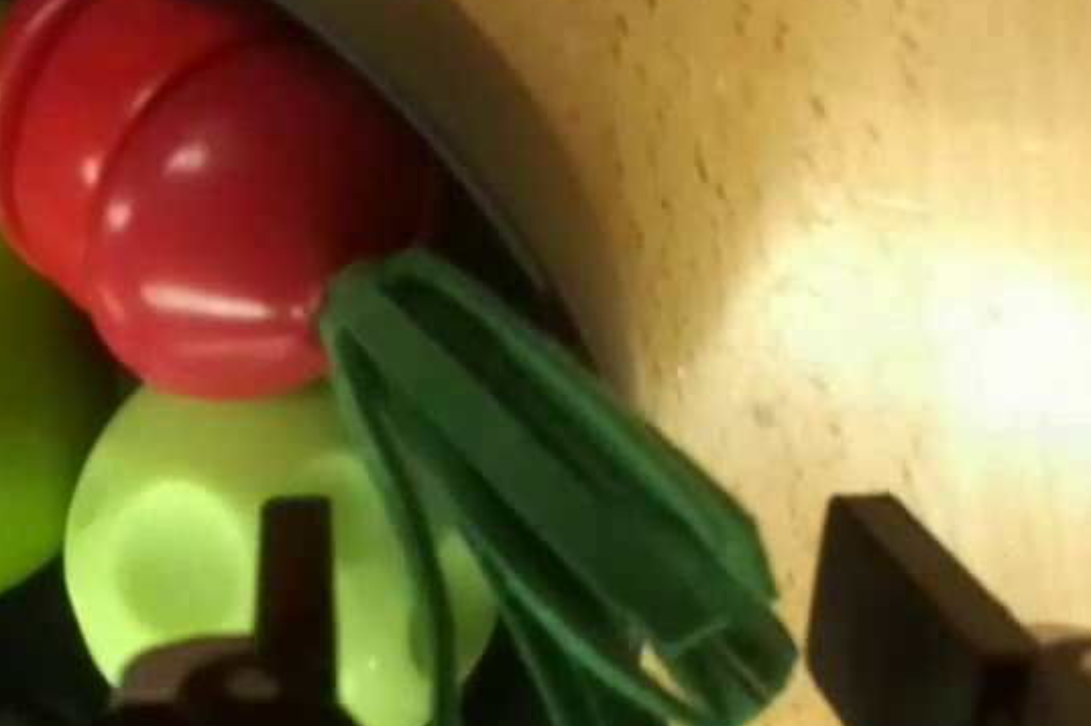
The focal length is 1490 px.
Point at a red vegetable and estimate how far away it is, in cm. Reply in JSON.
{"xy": [202, 167], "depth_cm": 16.7}
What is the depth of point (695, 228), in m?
0.206
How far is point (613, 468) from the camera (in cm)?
14.9
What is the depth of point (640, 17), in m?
0.191
